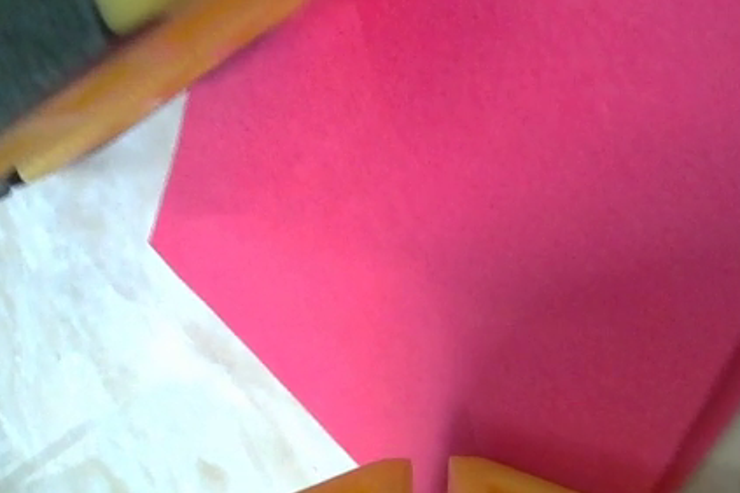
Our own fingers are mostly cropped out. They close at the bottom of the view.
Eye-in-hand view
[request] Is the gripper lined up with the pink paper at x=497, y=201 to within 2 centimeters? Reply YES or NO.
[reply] NO
